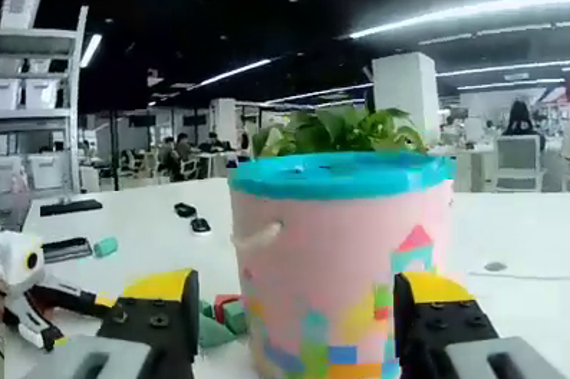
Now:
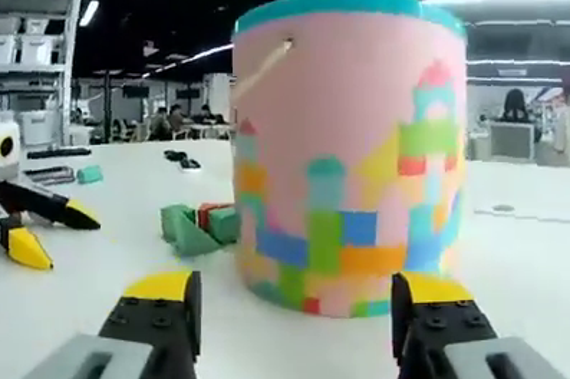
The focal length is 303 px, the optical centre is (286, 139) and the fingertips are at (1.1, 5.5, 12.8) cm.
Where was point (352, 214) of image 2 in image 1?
[336, 347]
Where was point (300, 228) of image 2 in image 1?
[296, 351]
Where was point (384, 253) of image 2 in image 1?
[365, 367]
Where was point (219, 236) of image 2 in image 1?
[233, 326]
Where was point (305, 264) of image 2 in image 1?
[302, 371]
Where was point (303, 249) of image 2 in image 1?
[300, 363]
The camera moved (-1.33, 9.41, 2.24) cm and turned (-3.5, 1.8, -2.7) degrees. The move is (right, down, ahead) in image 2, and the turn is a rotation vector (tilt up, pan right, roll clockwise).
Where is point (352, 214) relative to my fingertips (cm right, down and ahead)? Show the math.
In image 1: (336, 347)
Lens distortion: too large to triangulate
Depth by eye ≈ 16.2 cm
Right of the camera ≈ 3.6 cm
Down from the camera ≈ 4.2 cm
From the fingertips = (right, down, depth) - fingertips = (3.6, 4.2, 16.2) - (1.1, 5.5, 12.8) = (2.5, -1.3, 3.4) cm
Between the fingers? no
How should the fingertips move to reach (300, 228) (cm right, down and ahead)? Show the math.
In image 1: (296, 351)
Lens distortion: too large to triangulate
Depth by eye ≈ 17.1 cm
Right of the camera ≈ 0.8 cm
Down from the camera ≈ 5.2 cm
From the fingertips = (right, down, depth) - fingertips = (0.8, 5.2, 17.1) - (1.1, 5.5, 12.8) = (-0.3, -0.3, 4.3) cm
Between the fingers? no
